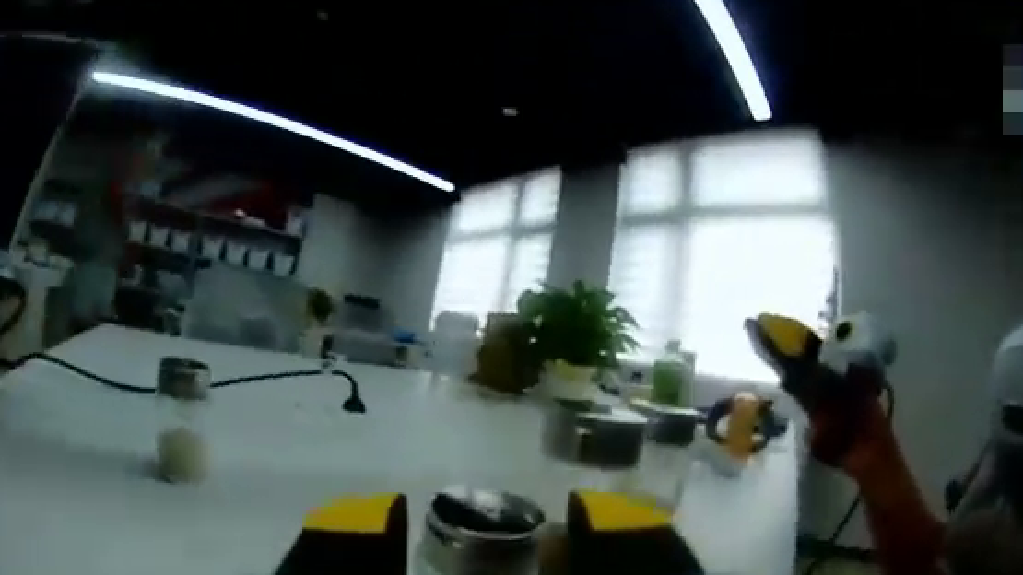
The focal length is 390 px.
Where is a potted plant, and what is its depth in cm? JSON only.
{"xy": [579, 334], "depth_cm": 102.9}
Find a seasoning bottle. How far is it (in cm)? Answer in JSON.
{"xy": [181, 384], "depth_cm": 20.3}
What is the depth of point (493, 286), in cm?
395.1
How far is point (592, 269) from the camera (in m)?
3.046
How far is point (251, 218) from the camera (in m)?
4.212
